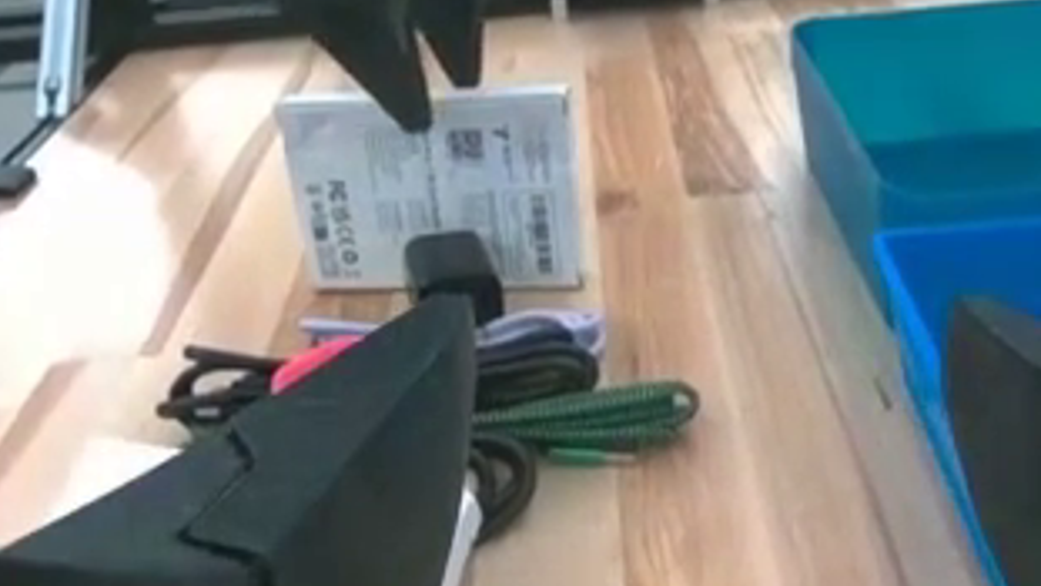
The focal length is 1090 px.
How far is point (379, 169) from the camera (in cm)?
44.0
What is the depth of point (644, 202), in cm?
51.6
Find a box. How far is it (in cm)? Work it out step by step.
Position in the image: (476, 175)
Opposite edges: (297, 192), (578, 186)
Size in the image = sqrt((578 - 297)**2 + (192 - 186)**2) = 281 px
True size ~ 11.6 cm
Distance from the camera = focal length * true size / size in the image = 1090 * 11.6 / 281 = 45.0 cm
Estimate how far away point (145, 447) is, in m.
0.377
